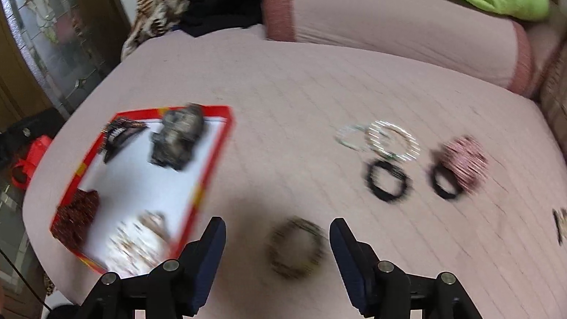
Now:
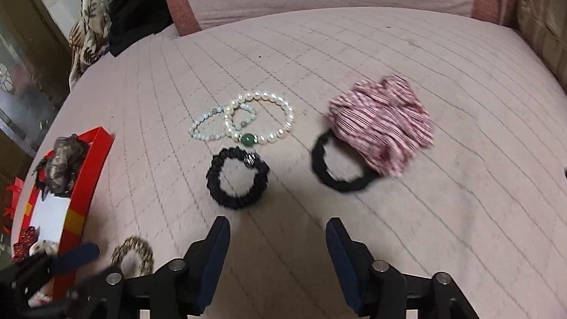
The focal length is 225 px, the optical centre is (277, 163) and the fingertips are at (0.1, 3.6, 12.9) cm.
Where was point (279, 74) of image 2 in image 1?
[400, 114]
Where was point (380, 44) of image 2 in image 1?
[456, 106]
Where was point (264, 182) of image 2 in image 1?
[408, 188]
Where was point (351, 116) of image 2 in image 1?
[458, 157]
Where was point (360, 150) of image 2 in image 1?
[460, 177]
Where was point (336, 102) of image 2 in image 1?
[450, 147]
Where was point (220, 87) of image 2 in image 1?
[354, 108]
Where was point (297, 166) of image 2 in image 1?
[423, 181]
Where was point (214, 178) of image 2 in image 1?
[372, 180]
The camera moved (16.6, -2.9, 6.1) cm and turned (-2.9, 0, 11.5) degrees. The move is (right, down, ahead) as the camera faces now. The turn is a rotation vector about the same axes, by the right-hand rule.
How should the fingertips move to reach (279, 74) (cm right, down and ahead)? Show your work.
In image 1: (400, 114)
Lens distortion: too large to triangulate
Depth ≈ 24.1 cm
Right of the camera ≈ 0.2 cm
Down from the camera ≈ -10.1 cm
Offset = (right, down, depth) - fingertips = (0.2, -10.1, 24.1) - (0.1, 3.6, 12.9) = (0.1, -13.7, 11.2) cm
Between the fingers? no
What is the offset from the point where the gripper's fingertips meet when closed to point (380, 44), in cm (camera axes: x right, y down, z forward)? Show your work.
In image 1: (456, 106)
Lens distortion: too large to triangulate
Depth ≈ 23.5 cm
Right of the camera ≈ 13.0 cm
Down from the camera ≈ -15.2 cm
Offset = (right, down, depth) - fingertips = (13.0, -15.2, 23.5) - (0.1, 3.6, 12.9) = (12.9, -18.8, 10.6) cm
Between the fingers? no
